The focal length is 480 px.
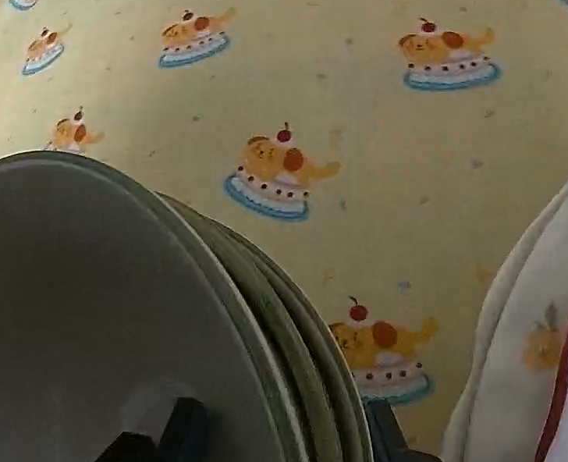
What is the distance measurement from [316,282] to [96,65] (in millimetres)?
170

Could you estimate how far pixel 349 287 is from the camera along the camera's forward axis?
0.161 metres

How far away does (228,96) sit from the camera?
0.651 feet

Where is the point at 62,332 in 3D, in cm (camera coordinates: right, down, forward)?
(-5.6, 2.4, 11.0)

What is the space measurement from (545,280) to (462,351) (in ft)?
0.158

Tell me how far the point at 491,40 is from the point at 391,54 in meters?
0.041

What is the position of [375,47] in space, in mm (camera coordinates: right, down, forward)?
(36, -74, 182)

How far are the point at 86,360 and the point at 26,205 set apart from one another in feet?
0.157

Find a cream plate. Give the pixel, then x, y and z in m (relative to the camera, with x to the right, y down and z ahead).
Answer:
(527, 303), at (0.059, 0.016, 0.105)

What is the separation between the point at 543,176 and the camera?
0.149 meters

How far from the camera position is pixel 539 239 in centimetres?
10.9

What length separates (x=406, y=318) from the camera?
15.2 centimetres

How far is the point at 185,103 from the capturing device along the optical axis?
0.205 meters

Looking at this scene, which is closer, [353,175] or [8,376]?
[8,376]

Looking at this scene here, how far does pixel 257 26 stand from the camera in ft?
0.668

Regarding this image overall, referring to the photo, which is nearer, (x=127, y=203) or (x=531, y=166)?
(x=127, y=203)

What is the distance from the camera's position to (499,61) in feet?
0.538

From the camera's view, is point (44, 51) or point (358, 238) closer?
point (358, 238)
